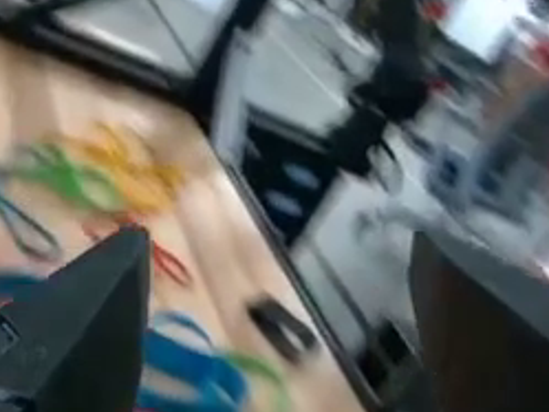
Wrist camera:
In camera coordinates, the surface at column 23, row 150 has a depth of 51 centimetres.
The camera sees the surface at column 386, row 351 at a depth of 57 centimetres.
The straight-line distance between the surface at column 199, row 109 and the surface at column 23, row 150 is 31 centimetres.
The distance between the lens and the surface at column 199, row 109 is 80 centimetres.
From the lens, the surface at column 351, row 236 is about 300 centimetres away.
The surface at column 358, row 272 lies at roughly 270 centimetres from the camera.
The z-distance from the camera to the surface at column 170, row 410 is 37 centimetres.
